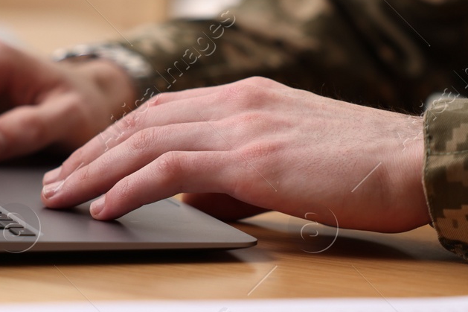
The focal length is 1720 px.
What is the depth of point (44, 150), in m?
0.931
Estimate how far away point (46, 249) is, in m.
0.710
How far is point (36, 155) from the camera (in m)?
0.925
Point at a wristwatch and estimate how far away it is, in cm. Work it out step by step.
Location: (120, 59)
Edge pixels: (59, 49), (152, 77)
Apparent span = √((152 − 59)² + (77 − 49)²) = 97 px
Actual span ≈ 5.7 cm
Depth = focal length × actual span ÷ apparent span = 1720 × 5.7 ÷ 97 = 101.1 cm
